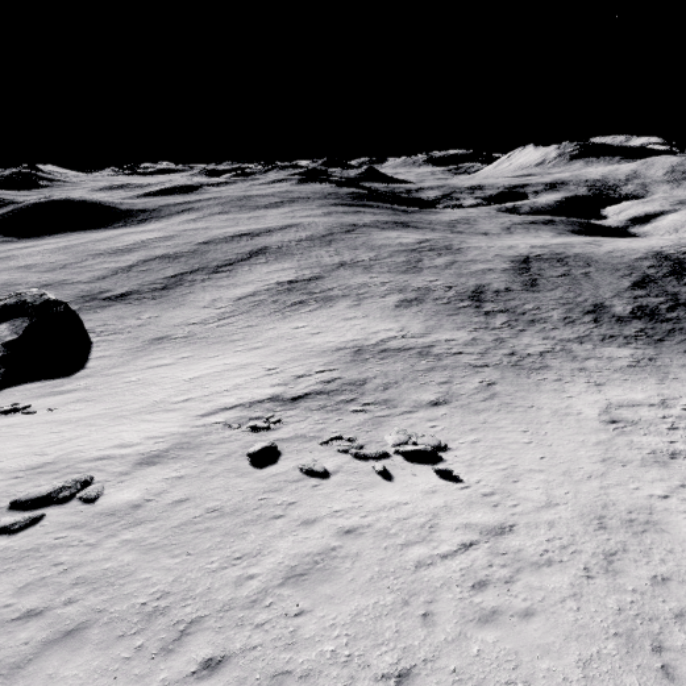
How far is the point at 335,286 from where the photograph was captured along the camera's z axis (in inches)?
2015

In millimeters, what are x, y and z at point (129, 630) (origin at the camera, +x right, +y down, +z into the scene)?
(-4002, 5412, 8700)

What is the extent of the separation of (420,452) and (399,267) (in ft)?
142

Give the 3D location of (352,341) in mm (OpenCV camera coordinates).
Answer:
(798, -186, 31741)

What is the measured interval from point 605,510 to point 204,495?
38.4 feet

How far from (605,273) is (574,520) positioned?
47.8m

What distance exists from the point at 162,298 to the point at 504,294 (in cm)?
4218

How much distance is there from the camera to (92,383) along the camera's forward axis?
95.2 feet

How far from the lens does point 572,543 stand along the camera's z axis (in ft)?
34.0

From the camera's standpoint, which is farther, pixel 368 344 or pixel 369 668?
pixel 368 344

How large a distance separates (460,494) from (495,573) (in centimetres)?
342

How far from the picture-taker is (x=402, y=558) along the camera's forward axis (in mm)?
10127

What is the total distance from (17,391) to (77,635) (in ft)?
86.1

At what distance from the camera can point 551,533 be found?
10.7 m

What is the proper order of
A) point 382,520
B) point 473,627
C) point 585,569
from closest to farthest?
point 473,627, point 585,569, point 382,520

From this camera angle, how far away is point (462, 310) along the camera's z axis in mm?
39908

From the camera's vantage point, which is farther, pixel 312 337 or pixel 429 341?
pixel 312 337

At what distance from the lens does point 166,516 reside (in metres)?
12.4

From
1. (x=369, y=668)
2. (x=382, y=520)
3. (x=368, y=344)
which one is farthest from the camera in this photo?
(x=368, y=344)

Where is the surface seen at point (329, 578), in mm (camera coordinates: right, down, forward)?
(-245, 5150, 9667)

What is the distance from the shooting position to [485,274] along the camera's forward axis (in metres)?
50.8

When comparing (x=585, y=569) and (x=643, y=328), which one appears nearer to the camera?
(x=585, y=569)

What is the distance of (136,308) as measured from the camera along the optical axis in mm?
52914
